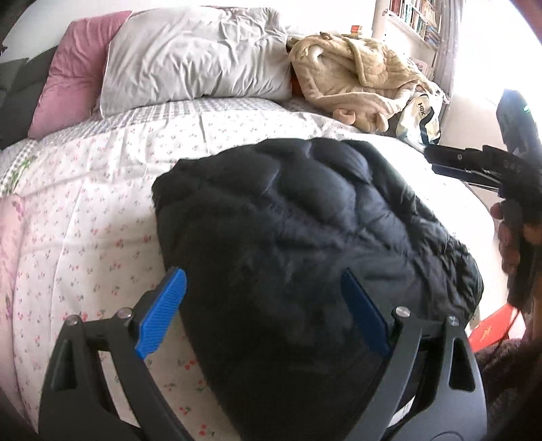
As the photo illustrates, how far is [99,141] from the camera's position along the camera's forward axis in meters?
0.35

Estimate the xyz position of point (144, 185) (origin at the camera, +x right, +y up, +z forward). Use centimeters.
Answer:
(-22.3, 5.4, 34.0)

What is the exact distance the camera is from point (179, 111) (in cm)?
52.9

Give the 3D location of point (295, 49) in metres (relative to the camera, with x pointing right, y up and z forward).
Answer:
(0.125, 0.649, 0.621)

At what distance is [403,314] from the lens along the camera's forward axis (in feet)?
0.21

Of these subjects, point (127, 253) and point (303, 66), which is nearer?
point (127, 253)

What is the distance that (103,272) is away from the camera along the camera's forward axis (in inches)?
7.94

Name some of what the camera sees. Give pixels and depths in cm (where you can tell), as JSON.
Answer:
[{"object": "grey pillow", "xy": [189, 53], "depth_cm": 53.1}, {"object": "black puffy jacket", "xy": [304, 231]}, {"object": "flowery bedspread", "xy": [102, 210], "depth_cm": 27.9}]

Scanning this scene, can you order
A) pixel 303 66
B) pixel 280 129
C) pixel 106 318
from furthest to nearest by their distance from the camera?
pixel 303 66, pixel 280 129, pixel 106 318

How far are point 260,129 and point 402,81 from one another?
2.439ft

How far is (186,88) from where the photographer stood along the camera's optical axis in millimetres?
592

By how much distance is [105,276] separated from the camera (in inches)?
7.81

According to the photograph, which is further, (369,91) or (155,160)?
(369,91)

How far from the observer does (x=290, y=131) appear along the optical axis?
539 mm

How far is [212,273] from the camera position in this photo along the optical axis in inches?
5.84

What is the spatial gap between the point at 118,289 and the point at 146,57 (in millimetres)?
733

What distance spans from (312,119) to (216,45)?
0.47 metres

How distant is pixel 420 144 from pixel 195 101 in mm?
881
